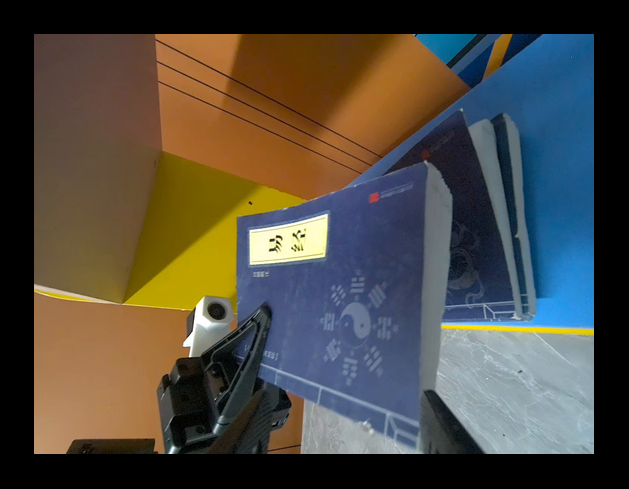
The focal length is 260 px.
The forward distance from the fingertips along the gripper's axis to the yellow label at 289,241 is 128mm.
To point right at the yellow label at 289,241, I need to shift 41mm left and 5mm up.
